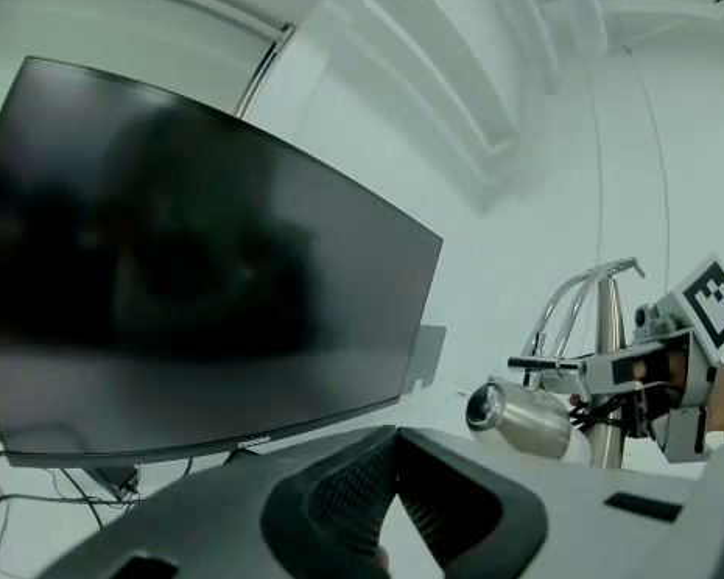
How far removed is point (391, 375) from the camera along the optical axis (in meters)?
0.43

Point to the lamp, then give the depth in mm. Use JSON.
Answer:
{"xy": [533, 419], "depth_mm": 95}

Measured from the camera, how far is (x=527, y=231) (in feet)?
2.92

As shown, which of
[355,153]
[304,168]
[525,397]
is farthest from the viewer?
[355,153]

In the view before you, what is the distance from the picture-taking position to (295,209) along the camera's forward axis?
0.25 meters

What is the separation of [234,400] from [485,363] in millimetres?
999

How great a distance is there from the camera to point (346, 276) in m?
0.31

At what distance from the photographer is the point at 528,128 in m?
0.91

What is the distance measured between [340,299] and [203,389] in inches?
7.59

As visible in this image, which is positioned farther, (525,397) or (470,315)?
(470,315)

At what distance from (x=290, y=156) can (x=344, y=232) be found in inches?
4.26

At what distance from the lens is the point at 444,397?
74.6cm

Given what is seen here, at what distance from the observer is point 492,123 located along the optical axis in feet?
2.98

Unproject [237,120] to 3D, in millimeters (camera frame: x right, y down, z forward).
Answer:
(-118, -157, 188)

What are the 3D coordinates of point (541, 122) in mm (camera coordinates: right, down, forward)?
(863, -892, 869)

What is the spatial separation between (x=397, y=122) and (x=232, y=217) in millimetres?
613

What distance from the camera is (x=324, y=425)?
34.1 cm

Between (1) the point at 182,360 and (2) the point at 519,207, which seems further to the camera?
(2) the point at 519,207
